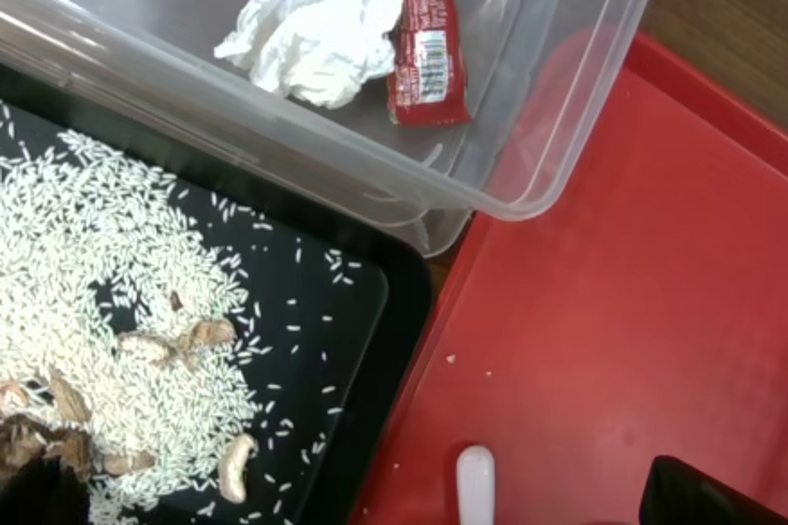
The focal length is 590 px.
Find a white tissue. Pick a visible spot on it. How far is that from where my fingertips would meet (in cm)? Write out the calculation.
Where the fingertips would meet: pixel (358, 489), depth ≈ 9.5 cm
White tissue: pixel (310, 44), depth ≈ 26.1 cm
Forward = object depth − fingertip depth = 26.1 − 9.5 = 16.6 cm
Right of the fingertips ≈ -2.3 cm
Down from the fingertips ≈ -14.1 cm
Total distance = √(forward² + right² + down²) = √(16.6² + (-2.3)² + (-14.1)²) = 21.9 cm
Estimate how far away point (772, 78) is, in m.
0.367
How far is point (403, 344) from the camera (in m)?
0.288
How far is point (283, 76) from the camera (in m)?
0.265
